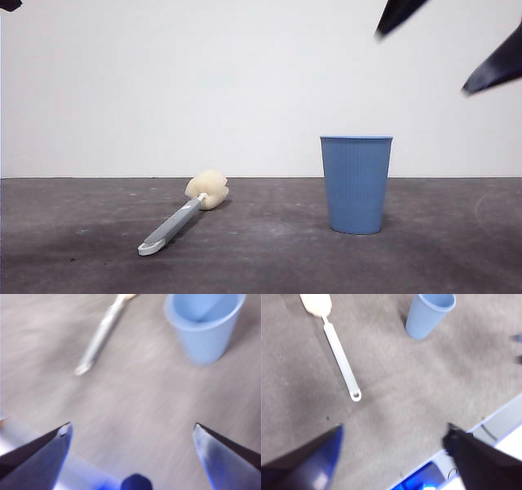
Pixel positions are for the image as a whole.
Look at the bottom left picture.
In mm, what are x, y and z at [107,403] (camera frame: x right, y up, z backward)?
(-48, -22, -334)

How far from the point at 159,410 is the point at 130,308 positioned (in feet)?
0.775

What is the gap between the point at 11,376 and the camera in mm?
457

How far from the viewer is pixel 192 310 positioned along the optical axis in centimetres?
26.0

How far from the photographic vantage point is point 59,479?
3.36 inches

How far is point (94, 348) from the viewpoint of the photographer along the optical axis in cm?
38.8

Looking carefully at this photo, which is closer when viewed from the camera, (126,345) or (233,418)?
(233,418)

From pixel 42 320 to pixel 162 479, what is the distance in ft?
1.589

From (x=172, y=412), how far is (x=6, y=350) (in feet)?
1.589

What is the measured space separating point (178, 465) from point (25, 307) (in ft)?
1.967

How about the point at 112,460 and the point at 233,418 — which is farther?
the point at 112,460

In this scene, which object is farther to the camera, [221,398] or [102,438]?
[102,438]

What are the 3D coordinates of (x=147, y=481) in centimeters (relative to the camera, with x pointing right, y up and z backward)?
(2.0, -12.9, -26.4)

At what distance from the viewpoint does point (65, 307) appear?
0.479 metres

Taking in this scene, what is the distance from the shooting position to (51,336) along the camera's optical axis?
1.498 feet

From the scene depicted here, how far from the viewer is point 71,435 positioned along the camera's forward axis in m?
0.104

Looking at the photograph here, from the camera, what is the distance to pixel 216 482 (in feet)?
0.270

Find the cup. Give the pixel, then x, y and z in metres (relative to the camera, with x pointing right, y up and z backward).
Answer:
(204, 326), at (0.075, 0.069, -0.196)
